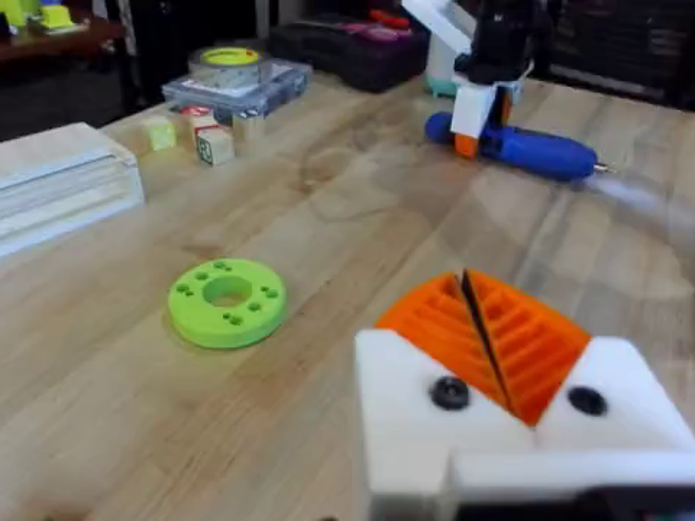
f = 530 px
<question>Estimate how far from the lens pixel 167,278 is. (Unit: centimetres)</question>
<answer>about 44.2 centimeters</answer>
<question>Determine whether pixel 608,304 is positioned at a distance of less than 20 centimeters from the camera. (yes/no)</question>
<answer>no</answer>
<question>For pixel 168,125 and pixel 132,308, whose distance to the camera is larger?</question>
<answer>pixel 168,125</answer>
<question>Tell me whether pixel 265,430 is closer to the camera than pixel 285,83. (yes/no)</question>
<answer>yes</answer>
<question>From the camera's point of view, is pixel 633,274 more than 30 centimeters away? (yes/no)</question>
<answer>yes</answer>
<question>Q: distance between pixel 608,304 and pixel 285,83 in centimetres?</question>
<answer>about 52.2 centimeters</answer>
